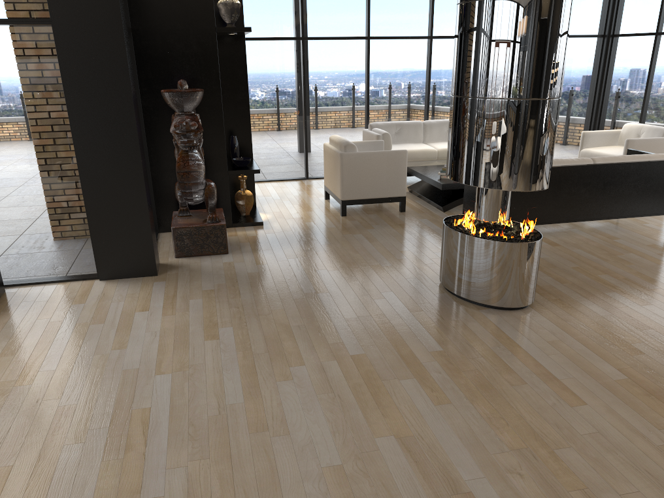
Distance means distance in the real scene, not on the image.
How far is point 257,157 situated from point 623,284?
19.2 ft

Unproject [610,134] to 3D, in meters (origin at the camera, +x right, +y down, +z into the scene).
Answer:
(4.02, -1.63, 8.52)

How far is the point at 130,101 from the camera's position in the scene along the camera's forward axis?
15.3 feet

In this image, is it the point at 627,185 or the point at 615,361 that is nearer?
the point at 615,361

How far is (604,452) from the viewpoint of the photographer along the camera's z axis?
105 inches

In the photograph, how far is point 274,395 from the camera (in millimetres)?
3191

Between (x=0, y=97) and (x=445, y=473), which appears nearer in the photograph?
(x=445, y=473)

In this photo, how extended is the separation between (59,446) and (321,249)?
337 cm

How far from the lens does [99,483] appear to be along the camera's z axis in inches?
98.5

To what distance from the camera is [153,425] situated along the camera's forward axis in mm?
2926

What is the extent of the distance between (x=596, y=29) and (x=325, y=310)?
26.0 feet

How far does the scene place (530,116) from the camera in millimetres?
3831

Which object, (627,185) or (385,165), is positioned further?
(385,165)

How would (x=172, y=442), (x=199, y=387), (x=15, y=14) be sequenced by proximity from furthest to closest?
(x=15, y=14) → (x=199, y=387) → (x=172, y=442)

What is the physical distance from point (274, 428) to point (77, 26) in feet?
11.1

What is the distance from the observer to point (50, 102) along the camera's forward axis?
182 inches

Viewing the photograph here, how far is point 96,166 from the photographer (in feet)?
15.5

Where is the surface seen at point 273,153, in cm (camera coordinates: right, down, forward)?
(-90, -146, 910)

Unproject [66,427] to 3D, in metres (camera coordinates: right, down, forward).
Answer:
(-1.38, 0.92, 2.92)

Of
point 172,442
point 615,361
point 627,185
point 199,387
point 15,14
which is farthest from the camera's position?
point 627,185

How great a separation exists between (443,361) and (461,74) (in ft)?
6.55

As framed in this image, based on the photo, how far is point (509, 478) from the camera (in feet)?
8.20

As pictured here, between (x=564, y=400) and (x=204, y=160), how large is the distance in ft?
14.9
